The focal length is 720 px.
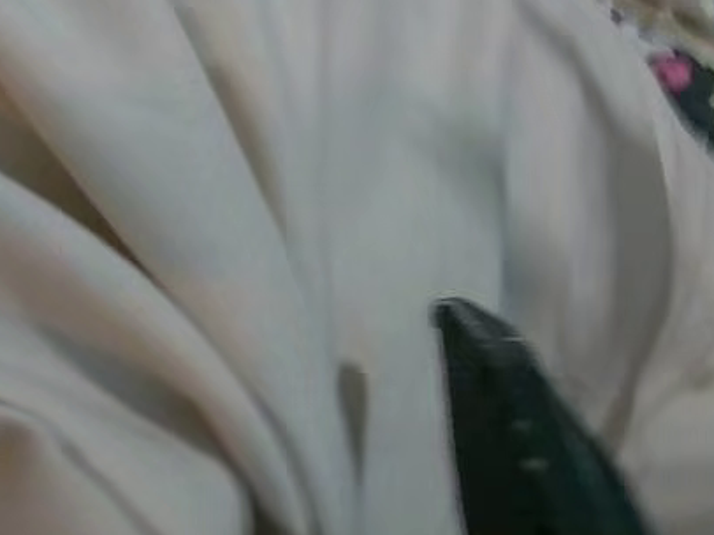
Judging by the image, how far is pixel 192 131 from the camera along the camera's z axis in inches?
3.53

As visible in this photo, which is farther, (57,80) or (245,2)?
(245,2)

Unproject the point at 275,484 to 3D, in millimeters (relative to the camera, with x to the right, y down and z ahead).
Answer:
(-9, 24, 82)

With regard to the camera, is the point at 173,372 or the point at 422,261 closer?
the point at 173,372

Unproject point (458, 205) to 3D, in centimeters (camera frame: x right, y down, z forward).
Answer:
(2.2, -1.4, 15.8)

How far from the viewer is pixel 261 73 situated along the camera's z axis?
114mm

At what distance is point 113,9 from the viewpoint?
0.092 m

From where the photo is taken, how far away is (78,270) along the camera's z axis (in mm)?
77

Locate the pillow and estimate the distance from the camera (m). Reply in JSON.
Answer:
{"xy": [166, 199], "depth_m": 0.085}

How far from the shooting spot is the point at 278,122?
0.371ft

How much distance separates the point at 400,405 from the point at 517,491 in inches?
1.53

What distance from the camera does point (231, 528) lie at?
0.078m

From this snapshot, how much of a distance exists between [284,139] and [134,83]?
31 mm

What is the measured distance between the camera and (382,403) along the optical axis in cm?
11.6

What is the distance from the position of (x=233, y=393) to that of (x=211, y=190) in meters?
0.025

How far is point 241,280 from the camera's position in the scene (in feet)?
0.286

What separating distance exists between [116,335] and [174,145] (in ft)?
0.081

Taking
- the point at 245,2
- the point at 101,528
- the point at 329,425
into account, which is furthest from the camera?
the point at 245,2
